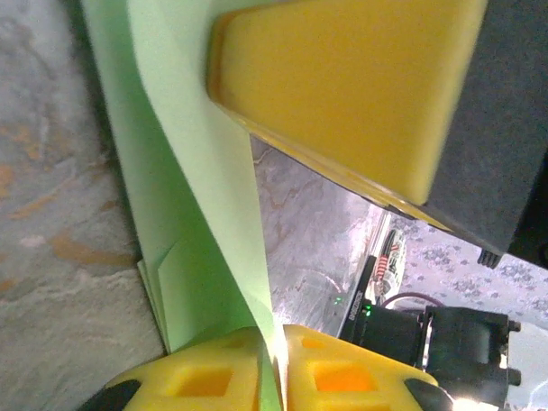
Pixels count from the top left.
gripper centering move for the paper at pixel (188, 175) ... Left by 0.01 m, then up by 0.05 m
